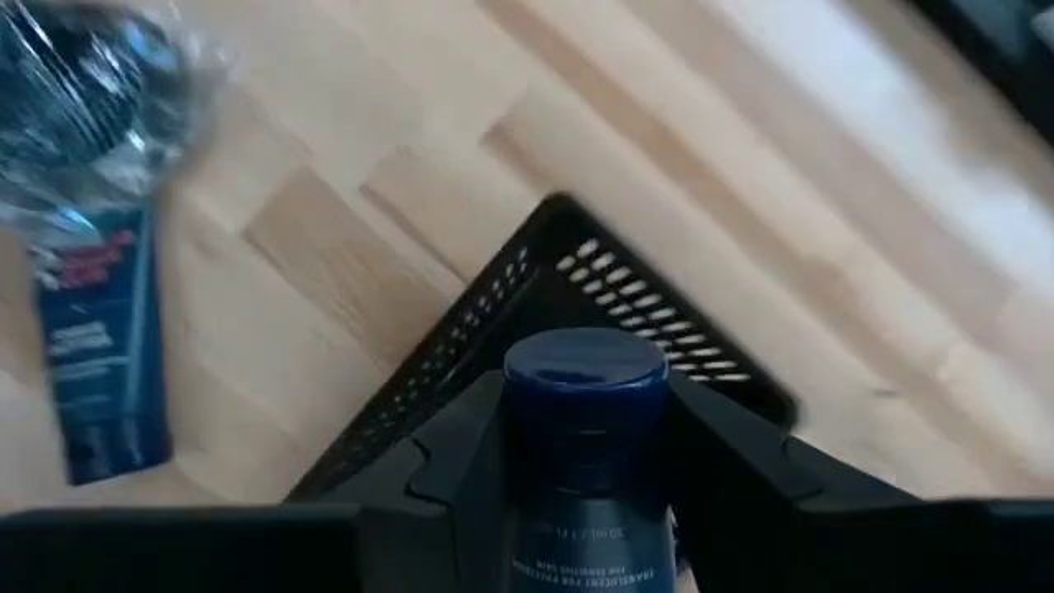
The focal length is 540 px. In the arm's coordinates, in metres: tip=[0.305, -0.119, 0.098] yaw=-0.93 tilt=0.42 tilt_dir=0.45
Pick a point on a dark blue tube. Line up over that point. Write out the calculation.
Dark blue tube: at (583, 437)
Spot straight below the gripper: (588, 388)
Offset right in the image ≈ -0.004 m
Offset up in the image ≈ -0.004 m
Image right, in the arm's axes = (cos(yaw), sin(yaw)) = (cos(-0.93), sin(-0.93)) = (0.598, -0.802)
Image up, in the arm's axes = (-sin(yaw), cos(yaw)) = (0.802, 0.598)
Move = offset right × image right + offset up × image up = -0.004 × (0.598, -0.802) + (-0.004) × (0.802, 0.598) = (-0.006, 0.001) m
New position = tip + move = (0.305, -0.119) + (-0.006, 0.001) = (0.299, -0.118) m
Distance to move = √((-0.006)² + 0.001²) = 0.006 m
Lined up already (within 0.02 m)? 0.006 < 0.02, so yes
